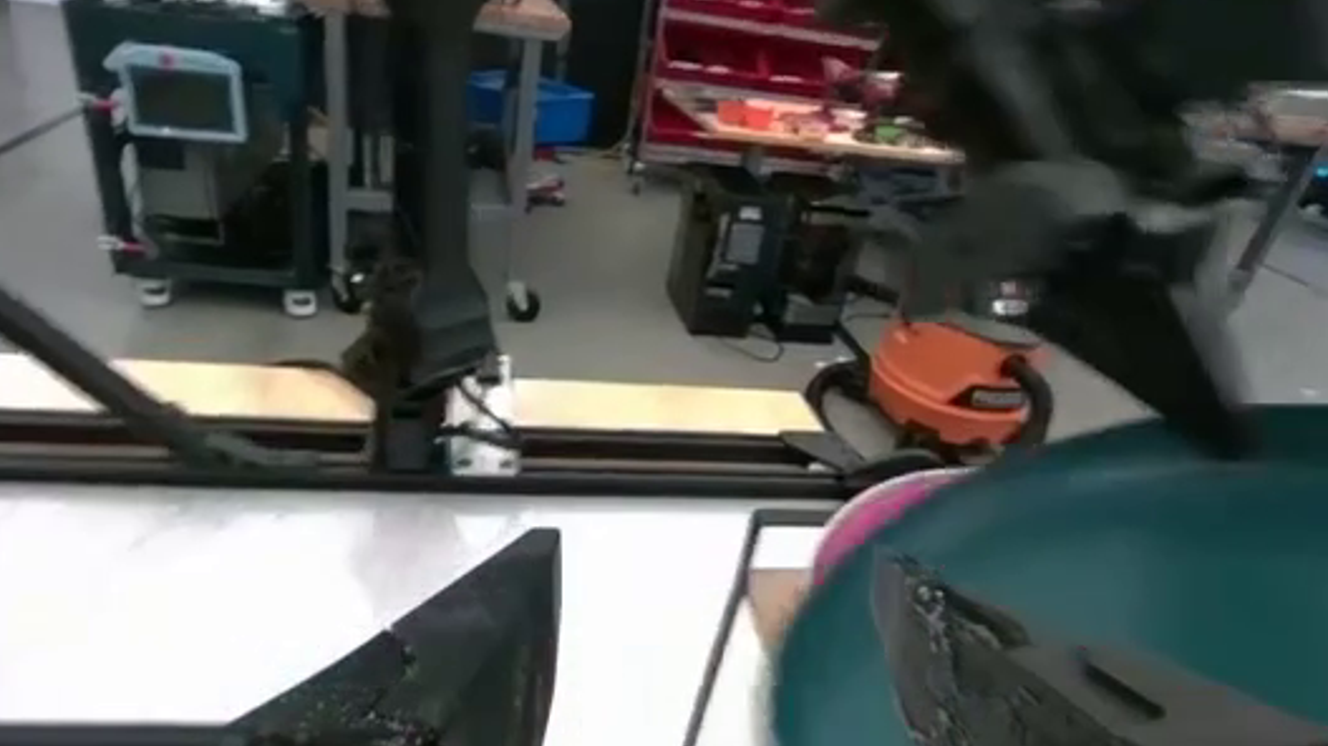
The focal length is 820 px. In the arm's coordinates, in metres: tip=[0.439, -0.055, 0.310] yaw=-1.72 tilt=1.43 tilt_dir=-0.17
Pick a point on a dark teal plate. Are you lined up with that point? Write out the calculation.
Dark teal plate: pixel (1241, 568)
Where the gripper would land if it went straight down: below the image
Gap right in the image ≈ 0.192 m
Gap up in the image ≈ 0.112 m
Image right, in the arm's axes = (cos(yaw), sin(yaw)) = (cos(-1.72), sin(-1.72)) = (-0.149, -0.989)
Image up, in the arm's axes = (-sin(yaw), cos(yaw)) = (0.989, -0.149)
Move = gap right × image right + gap up × image up = 0.192 × (-0.149, -0.989) + 0.112 × (0.989, -0.149) = (0.082, -0.207) m
Goal = tip + move = (0.439, -0.055) + (0.082, -0.207) = (0.521, -0.262) m
Distance to move = √(0.082² + (-0.207)²) = 0.223 m
Lined up (within 0.02 m)? 0.223 ≥ 0.02, so no
